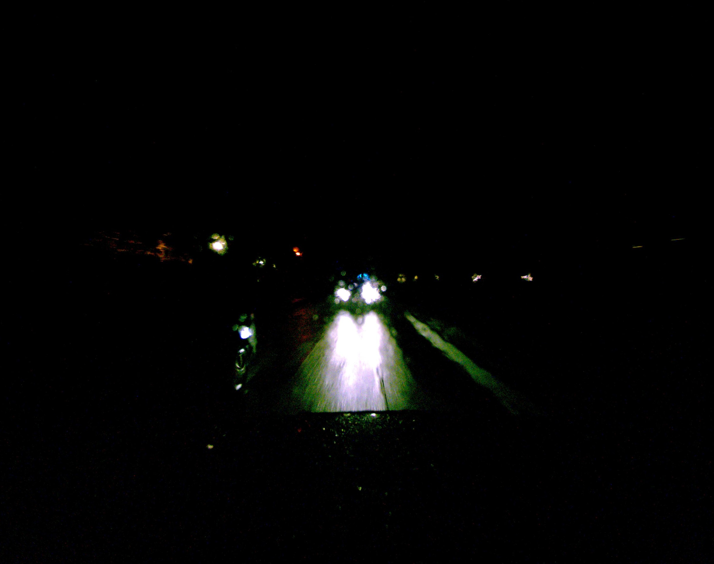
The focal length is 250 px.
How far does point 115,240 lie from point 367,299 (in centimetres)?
1617

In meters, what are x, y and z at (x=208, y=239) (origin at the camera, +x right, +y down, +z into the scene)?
(-40.95, -11.80, 69.87)

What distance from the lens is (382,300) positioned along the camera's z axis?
19.5 m

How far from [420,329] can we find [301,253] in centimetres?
2328

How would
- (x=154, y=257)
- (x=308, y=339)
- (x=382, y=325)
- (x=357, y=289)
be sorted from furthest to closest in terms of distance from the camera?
(x=154, y=257)
(x=357, y=289)
(x=382, y=325)
(x=308, y=339)

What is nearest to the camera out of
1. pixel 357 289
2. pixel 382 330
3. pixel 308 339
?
pixel 308 339

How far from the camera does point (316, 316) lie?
1234cm

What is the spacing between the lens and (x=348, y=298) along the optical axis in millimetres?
14082

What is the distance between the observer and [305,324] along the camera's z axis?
33.2ft

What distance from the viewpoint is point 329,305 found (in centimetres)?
1759

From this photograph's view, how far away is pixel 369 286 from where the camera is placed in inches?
587

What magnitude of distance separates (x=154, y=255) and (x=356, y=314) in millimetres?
18429

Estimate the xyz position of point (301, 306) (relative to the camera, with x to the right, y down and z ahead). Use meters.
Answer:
(-3.81, 1.69, 17.25)

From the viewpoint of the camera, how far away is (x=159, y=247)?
2092cm

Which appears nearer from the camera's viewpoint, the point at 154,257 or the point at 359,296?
the point at 359,296

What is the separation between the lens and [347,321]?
10.5 m

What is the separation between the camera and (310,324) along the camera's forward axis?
10116 millimetres

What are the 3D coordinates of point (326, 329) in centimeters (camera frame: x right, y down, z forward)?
(-109, 168, 888)

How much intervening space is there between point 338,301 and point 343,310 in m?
5.86

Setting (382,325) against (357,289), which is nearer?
(382,325)

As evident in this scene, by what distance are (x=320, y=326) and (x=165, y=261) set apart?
19888 mm

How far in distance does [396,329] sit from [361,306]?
5583mm

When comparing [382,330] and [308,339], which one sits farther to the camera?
[382,330]
